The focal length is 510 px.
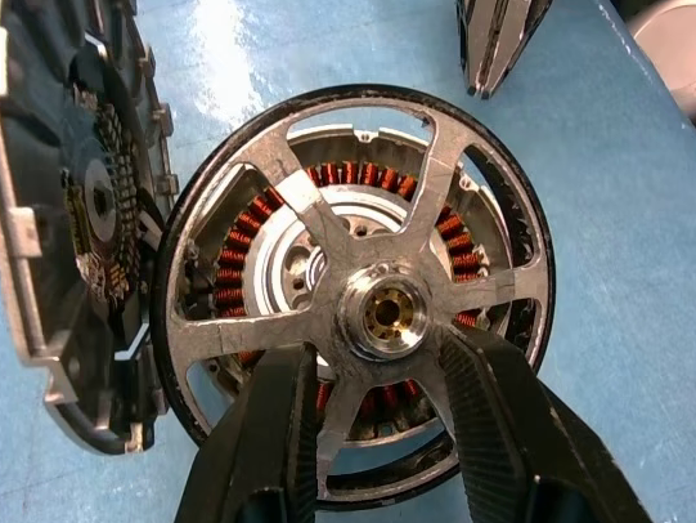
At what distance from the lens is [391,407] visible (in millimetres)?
116

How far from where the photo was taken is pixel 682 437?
0.504ft

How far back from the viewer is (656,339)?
0.533 feet

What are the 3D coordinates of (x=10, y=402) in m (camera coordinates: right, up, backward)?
(-0.106, -0.044, -0.153)

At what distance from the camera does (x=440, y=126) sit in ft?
0.329

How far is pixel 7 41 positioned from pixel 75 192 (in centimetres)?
2.7

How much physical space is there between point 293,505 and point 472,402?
3.2cm

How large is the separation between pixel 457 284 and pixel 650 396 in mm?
98

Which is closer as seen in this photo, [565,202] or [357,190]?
[357,190]

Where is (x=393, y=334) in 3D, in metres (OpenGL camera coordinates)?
(0.008, -0.014, -0.095)

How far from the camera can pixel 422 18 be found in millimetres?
206

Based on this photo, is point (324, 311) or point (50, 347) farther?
point (324, 311)

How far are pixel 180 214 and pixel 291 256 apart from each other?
0.033m

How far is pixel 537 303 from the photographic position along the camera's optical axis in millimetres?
109

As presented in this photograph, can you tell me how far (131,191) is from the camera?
0.381 feet

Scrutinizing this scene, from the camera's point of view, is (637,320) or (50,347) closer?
(50,347)

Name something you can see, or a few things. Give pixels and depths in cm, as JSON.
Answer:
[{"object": "thin silver spoked rotor", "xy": [357, 302], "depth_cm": 9.3}]

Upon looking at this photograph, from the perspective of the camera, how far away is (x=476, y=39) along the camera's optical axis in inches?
6.23
